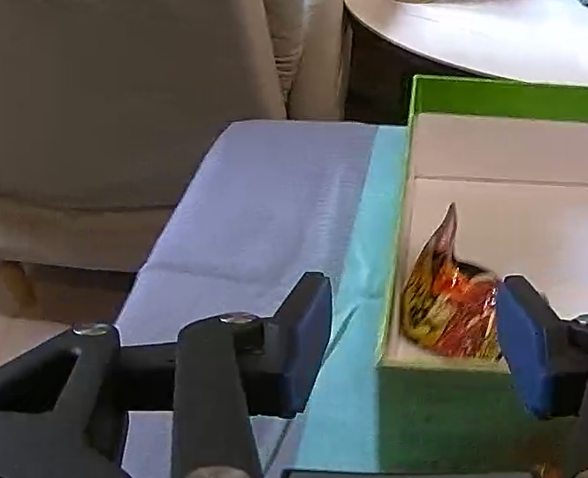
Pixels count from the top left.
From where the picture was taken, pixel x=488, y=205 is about 36 cm away.
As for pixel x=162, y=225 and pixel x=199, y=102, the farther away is pixel x=162, y=225.
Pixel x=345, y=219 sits 37 cm from the camera.
